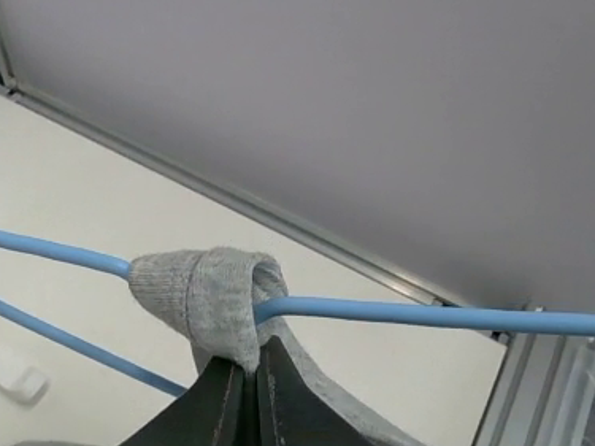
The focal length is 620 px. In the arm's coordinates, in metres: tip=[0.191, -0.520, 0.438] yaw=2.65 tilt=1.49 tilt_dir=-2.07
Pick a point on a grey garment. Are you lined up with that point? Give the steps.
Grey garment: pixel (203, 291)
Where the gripper would land if lowered straight down: (252, 348)
Offset right in the image: about -0.012 m
Offset up in the image: about -0.002 m
Image right, in the arm's axes = (cos(yaw), sin(yaw)) = (cos(2.65), sin(2.65)) = (-0.882, 0.472)
Image up, in the arm's axes = (-sin(yaw), cos(yaw)) = (-0.472, -0.882)
Move = offset right * image right + offset up * image up = -0.012 * (-0.882, 0.472) + (-0.002) * (-0.472, -0.882) = (0.012, -0.004) m
Target = tip + move = (0.191, -0.520) + (0.012, -0.004) = (0.203, -0.524) m
Distance to move = sqrt(0.012^2 + (-0.004)^2) = 0.013 m
Lined up (within 0.02 m)? 0.013 < 0.02, so yes
